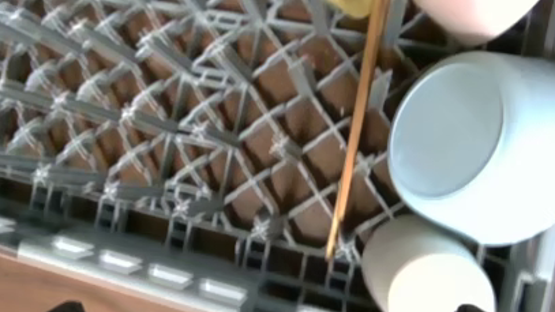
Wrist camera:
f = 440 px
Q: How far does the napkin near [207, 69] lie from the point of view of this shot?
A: Can't see any napkin.
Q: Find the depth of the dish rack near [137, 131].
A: 380 millimeters.
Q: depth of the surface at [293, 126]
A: 361 millimeters.
